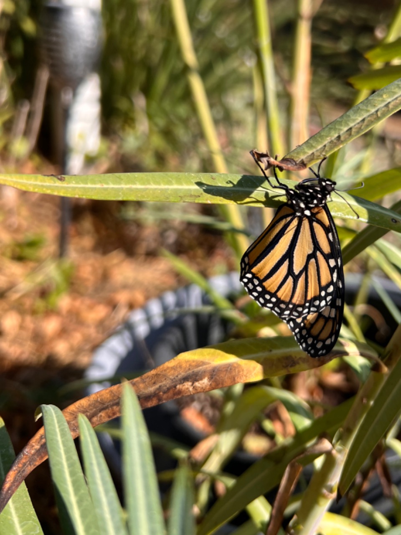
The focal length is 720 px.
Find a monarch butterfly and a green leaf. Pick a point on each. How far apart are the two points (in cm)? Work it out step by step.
Monarch butterfly: pixel (299, 265), depth ≈ 24.6 cm
Green leaf: pixel (248, 416), depth ≈ 28.8 cm
Offset in the image plane ≈ 6.3 cm
Depth offset = 28.8 - 24.6 = 4.2 cm
Straight-line distance = √(offset in the image plane² + depth offset²) = √(6.3² + 4.2²) = 7.6 cm
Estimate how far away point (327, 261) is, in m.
0.244
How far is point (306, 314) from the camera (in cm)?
23.6
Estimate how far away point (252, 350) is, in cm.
21.3
